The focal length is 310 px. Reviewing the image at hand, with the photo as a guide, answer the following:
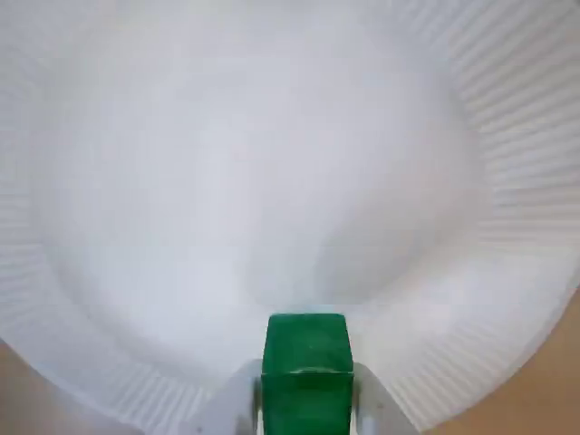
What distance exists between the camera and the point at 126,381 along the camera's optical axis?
0.134 meters

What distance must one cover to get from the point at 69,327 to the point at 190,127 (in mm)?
93

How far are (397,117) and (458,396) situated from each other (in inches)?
4.32

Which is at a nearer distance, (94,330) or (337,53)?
(337,53)

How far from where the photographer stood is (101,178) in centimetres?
10.1

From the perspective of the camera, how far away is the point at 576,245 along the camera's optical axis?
0.100 meters

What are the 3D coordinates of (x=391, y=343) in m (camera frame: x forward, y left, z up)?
(0.125, -0.050, -0.042)

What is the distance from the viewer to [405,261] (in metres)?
0.111

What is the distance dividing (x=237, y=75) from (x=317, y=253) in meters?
0.061

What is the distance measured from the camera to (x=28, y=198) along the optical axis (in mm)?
104

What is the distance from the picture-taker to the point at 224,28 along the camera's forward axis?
83mm

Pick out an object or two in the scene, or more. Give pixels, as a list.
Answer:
- green cube (308, 362)

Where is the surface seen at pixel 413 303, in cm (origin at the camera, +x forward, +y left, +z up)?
(11.7, -5.5, -2.4)

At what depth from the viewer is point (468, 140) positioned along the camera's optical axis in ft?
0.304

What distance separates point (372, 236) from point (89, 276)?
0.102 meters

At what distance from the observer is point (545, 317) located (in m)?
0.111
